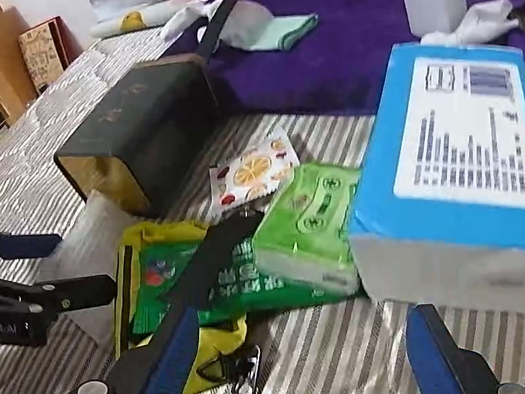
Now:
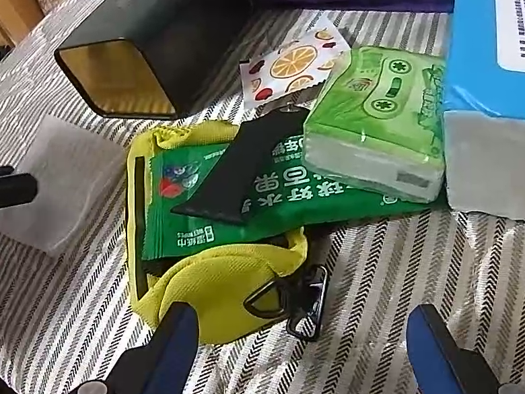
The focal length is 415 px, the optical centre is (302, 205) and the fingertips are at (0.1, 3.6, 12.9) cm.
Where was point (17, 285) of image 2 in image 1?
[27, 353]
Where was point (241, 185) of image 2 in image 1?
[207, 279]
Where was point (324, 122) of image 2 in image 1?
[266, 239]
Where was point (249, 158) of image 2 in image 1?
[212, 259]
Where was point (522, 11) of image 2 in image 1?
[425, 136]
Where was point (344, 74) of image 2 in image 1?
[288, 190]
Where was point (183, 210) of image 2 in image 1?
[163, 298]
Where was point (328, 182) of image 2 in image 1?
[272, 278]
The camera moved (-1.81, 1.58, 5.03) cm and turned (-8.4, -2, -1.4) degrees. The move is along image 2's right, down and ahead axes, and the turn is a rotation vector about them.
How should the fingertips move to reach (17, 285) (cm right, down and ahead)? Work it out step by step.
Match in image 1: (27, 353)
Lens distortion: too large to triangulate
Depth ~ 20.0 cm
Right of the camera ~ -16.9 cm
Down from the camera ~ 4.7 cm
Offset = (right, down, depth) - fingertips = (-16.9, 4.7, 20.0) - (0.1, 3.6, 12.9) = (-17.0, 1.1, 7.1) cm
If I closed now, would that point be between the fingertips? no
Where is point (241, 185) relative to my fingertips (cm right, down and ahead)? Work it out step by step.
Match in image 1: (207, 279)
Lens distortion: too large to triangulate
Depth ~ 15.3 cm
Right of the camera = (x - centre x) * depth / focal length = (241 - 302) * 15.3 / 415 = -2.2 cm
Down from the camera = (y - centre y) * depth / focal length = (185 - 205) * 15.3 / 415 = -0.7 cm
Offset = (right, down, depth) - fingertips = (-2.2, -0.7, 15.3) - (0.1, 3.6, 12.9) = (-2.3, -4.3, 2.4) cm
If I closed now, would that point be between the fingertips? no
